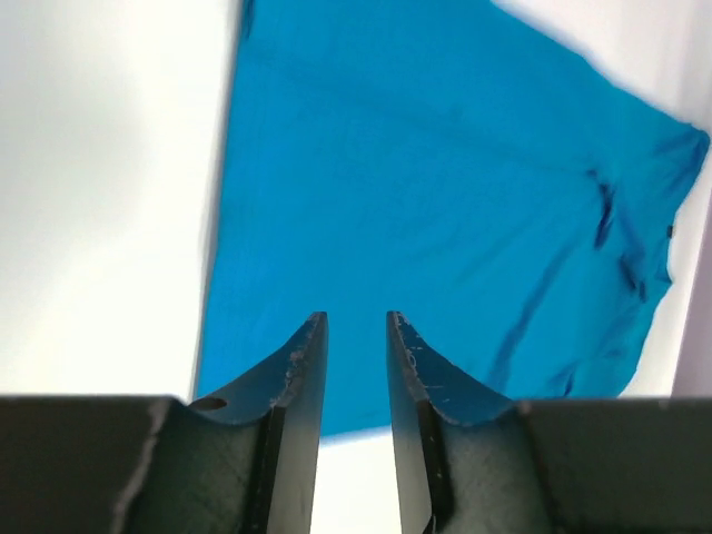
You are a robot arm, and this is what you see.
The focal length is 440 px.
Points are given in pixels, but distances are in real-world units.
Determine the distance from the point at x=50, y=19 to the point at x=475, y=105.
26.8 cm.

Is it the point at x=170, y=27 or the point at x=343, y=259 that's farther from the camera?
The point at x=343, y=259.

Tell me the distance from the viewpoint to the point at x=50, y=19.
18.7 cm.

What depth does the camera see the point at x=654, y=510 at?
2.9 cm.

